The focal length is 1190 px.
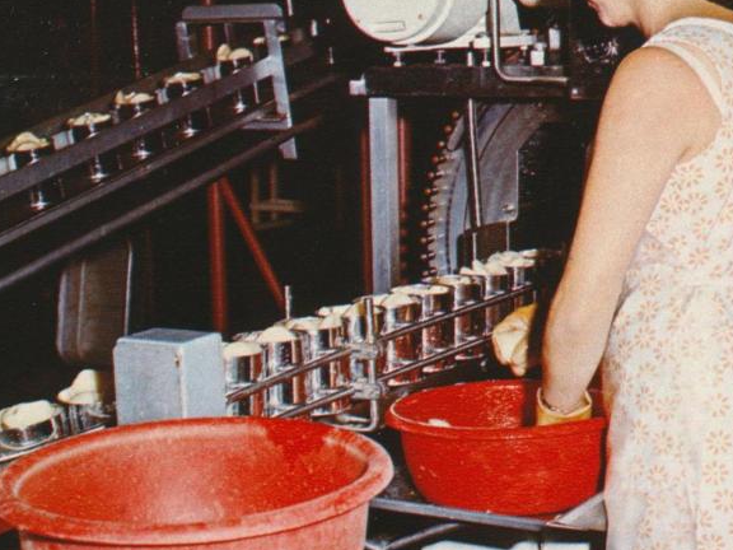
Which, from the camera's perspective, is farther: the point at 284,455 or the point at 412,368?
the point at 412,368

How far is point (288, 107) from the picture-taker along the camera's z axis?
3.81m

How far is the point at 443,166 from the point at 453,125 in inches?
5.2

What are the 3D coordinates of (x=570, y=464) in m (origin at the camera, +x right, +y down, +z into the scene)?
(0.31, 0.29, 1.78)

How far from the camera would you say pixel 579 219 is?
1.70m

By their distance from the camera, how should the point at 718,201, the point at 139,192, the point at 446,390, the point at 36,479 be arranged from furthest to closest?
the point at 139,192, the point at 446,390, the point at 718,201, the point at 36,479

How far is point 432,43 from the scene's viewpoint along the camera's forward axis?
2.76 m

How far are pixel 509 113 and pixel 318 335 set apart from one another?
1451 mm

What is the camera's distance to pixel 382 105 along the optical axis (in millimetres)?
2890

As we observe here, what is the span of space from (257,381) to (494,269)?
39.5 inches

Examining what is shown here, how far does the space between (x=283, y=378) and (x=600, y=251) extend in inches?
31.2

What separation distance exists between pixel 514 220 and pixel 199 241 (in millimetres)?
3987

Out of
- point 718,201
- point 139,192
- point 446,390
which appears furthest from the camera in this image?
point 139,192

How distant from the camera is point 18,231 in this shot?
10.1 feet

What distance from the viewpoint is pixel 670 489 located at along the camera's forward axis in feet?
5.88

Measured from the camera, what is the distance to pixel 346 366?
249 cm

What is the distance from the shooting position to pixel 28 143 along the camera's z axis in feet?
11.4

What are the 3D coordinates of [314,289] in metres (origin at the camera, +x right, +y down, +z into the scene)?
(-0.32, 0.09, 7.33)

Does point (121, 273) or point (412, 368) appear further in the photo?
point (121, 273)

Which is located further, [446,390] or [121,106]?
[121,106]

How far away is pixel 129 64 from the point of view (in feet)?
23.3

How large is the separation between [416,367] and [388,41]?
78 centimetres

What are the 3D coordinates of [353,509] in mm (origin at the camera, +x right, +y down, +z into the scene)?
(-14, 247, 1242)
